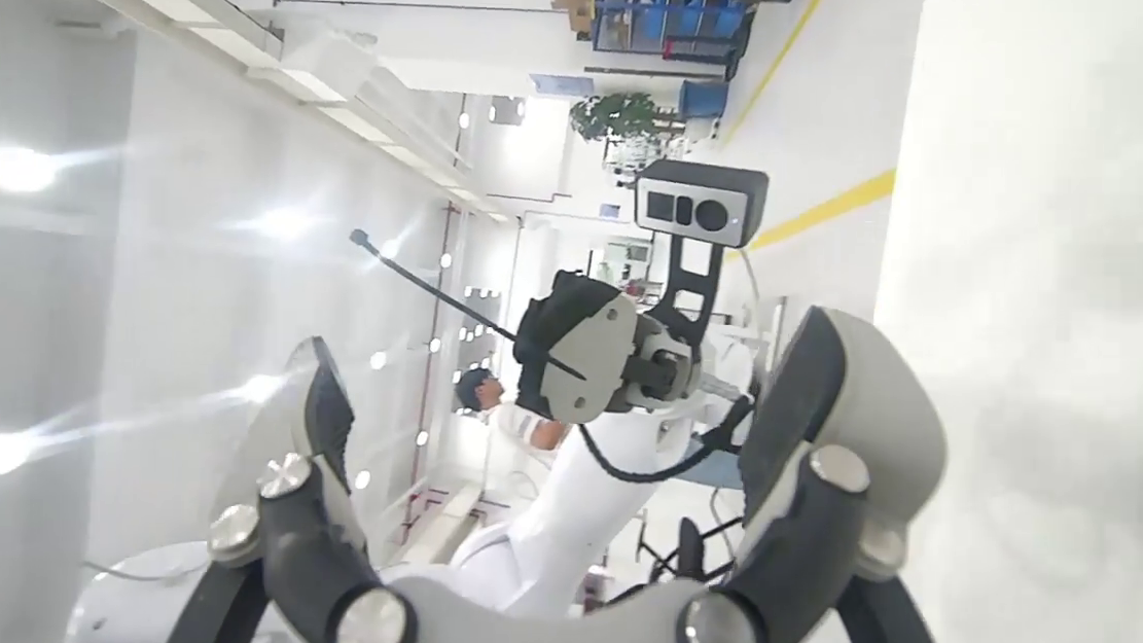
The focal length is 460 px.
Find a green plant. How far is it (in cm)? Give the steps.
Position in the image: (618, 113)
Opposite edges: (570, 119), (659, 113)
Span in the image = √((659 − 570)² + (119 − 113)²) = 89 px
Real span ≈ 111.3 cm
Depth = focal length × real span / span in the image = 460 × 111.3 / 89 = 575.3 cm
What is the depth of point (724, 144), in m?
4.682
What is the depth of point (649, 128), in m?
5.516
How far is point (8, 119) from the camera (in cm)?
312.5
